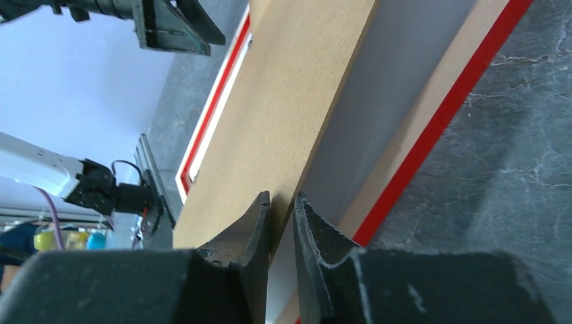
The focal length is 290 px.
Tell me how far into the scene the surface at [444, 190] sits, measured from the camera. Use centimeters. Round it. -> Depth: 17 centimetres.
Estimate, in the real 3D scene, the distance from the surface at [218, 36] to the surface at [409, 88]. Use centimeters. Round it. -> Estimated: 35 centimetres.
From this vantage point, how far off is the surface at [409, 88], in centimeters? Round it. -> The surface at [409, 88] sits about 20 centimetres away.
Depth of the surface at [87, 93] minus depth of the surface at [218, 36], in centimeters? Round it. -> Approximately 30 centimetres.
